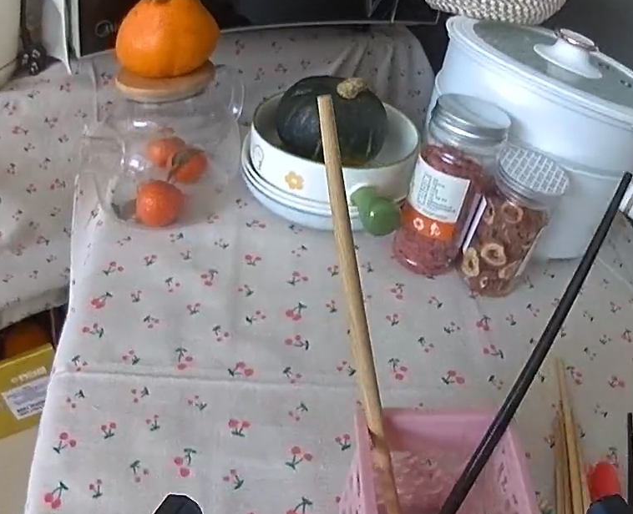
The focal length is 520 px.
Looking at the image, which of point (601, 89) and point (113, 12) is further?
point (113, 12)

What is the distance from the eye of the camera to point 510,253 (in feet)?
1.311

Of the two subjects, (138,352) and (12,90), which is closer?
(138,352)

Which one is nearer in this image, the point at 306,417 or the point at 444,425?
the point at 444,425

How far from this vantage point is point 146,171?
0.425 m

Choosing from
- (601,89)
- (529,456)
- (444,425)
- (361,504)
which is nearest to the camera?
(361,504)

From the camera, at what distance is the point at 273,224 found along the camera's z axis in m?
0.462

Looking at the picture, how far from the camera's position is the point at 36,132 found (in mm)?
491

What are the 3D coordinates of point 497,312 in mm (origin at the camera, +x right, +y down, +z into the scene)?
(153, 45, 415)

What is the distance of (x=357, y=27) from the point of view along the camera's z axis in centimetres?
64.8

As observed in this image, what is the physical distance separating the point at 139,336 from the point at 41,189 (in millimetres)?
287

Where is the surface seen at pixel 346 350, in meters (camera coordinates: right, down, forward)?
(0.021, 0.068, 0.366)

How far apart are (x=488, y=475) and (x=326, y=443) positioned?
11.3 centimetres

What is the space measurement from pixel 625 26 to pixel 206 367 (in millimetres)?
674

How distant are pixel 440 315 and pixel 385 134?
0.571ft

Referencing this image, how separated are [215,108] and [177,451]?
0.289 meters

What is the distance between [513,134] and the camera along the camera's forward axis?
1.278 ft

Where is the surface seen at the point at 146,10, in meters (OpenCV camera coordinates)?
(-0.135, -0.195, 0.350)

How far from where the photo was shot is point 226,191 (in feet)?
1.614

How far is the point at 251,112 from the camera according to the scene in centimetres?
62.0

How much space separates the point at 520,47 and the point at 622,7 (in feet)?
1.010

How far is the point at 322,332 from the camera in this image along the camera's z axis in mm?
376

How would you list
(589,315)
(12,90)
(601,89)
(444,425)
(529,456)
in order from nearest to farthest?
(444,425) < (529,456) < (601,89) < (589,315) < (12,90)
